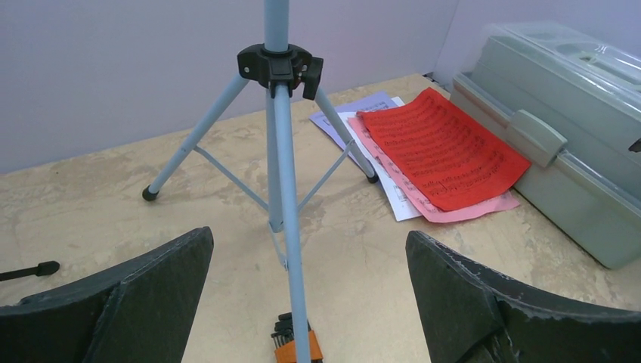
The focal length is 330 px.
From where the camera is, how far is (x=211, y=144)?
59.2 cm

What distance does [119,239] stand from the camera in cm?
43.4

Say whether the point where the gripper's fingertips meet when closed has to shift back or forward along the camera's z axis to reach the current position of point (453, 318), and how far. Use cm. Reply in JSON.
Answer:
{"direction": "back", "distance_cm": 5.3}

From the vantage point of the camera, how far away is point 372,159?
23.36 inches

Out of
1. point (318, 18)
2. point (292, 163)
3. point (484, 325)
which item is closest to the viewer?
point (484, 325)

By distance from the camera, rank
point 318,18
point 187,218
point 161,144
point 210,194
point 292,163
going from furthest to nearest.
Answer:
point 318,18
point 161,144
point 210,194
point 187,218
point 292,163

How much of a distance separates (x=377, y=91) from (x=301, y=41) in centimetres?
23.9

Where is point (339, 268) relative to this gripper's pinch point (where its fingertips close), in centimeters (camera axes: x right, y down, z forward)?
(2.7, 9.1, 29.1)

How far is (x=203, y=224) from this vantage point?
1.530ft

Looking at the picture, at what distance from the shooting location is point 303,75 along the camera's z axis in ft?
0.891

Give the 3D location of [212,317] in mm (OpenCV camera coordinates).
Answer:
(-131, 156, 376)

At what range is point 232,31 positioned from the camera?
0.556m

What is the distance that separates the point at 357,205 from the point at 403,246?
0.316 ft

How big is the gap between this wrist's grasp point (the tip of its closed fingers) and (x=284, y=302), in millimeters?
281

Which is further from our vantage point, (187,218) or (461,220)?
(461,220)

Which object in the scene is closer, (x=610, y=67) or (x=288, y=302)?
(x=288, y=302)

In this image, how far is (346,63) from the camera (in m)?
0.738

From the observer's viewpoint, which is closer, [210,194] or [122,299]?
[122,299]

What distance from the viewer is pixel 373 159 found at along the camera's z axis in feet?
1.949

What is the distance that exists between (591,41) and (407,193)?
415 mm

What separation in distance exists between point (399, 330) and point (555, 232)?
332mm

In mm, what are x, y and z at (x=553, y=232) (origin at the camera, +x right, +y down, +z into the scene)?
(373, 81, 526)

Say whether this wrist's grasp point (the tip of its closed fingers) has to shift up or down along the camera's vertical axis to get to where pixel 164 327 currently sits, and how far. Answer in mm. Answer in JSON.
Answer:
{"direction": "down", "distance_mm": 22}

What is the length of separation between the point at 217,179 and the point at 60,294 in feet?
1.536

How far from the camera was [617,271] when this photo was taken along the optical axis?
48.3 cm

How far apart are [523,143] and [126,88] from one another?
2.123ft

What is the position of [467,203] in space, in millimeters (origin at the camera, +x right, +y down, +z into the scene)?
(237, 34, 540)
